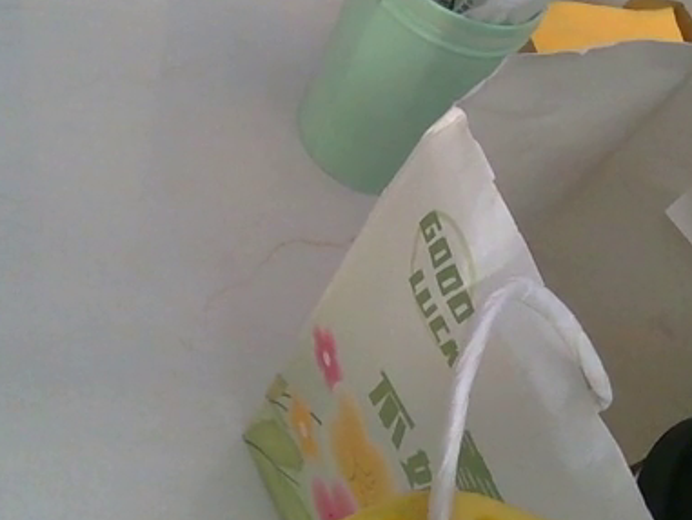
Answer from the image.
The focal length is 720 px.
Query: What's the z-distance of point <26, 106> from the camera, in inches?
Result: 17.0
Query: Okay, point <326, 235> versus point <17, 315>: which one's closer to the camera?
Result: point <17, 315>
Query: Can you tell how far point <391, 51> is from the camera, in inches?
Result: 15.0
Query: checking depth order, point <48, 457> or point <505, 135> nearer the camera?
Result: point <505, 135>
